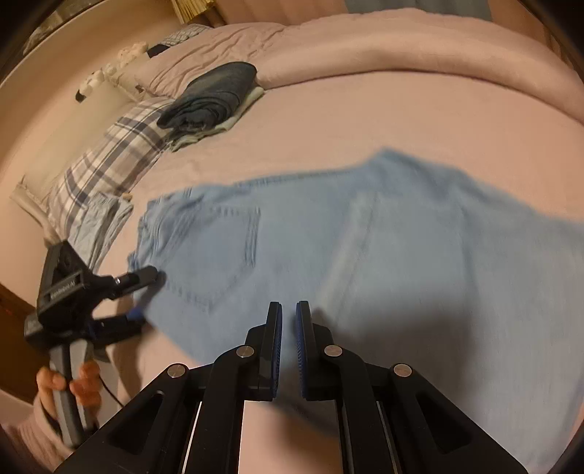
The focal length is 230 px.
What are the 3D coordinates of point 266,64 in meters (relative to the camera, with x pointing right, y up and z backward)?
(-0.052, 0.402, -0.367)

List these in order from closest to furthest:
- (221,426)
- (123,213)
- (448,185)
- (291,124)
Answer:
(221,426) → (448,185) → (291,124) → (123,213)

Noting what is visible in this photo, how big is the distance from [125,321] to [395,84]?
454 millimetres

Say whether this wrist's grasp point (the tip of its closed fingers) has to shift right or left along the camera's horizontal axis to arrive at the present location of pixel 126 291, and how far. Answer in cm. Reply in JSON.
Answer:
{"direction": "left", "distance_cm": 16.0}

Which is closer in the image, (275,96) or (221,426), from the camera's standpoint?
(221,426)

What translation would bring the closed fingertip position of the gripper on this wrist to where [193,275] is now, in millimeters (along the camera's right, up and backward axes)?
(-88, 13, -58)

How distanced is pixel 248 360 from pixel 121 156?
0.59 meters

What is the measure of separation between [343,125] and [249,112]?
0.24m

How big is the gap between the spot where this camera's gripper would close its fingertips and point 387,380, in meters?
0.07

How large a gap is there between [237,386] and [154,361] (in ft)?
0.49

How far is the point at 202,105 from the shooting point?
0.34 m

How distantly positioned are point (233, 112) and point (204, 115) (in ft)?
0.20

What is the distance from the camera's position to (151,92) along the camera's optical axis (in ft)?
1.66

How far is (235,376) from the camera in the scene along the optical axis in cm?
6.5

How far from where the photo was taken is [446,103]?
18.6 centimetres

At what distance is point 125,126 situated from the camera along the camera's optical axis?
0.43 metres

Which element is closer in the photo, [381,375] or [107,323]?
[381,375]

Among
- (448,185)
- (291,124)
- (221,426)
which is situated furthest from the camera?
(291,124)

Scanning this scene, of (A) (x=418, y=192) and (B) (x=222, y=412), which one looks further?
(A) (x=418, y=192)

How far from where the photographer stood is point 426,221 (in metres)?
0.14

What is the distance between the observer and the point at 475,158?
0.14 metres

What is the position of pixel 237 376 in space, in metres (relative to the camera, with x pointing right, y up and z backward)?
(-0.018, -0.042, -0.065)

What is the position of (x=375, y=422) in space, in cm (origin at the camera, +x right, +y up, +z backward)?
(2.2, -4.6, -4.4)

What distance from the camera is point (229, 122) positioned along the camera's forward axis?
14.66 inches

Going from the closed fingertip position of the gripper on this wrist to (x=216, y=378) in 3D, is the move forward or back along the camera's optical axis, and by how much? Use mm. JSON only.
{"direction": "back", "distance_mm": 66}

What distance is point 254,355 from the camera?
0.08m

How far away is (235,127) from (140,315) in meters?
0.34
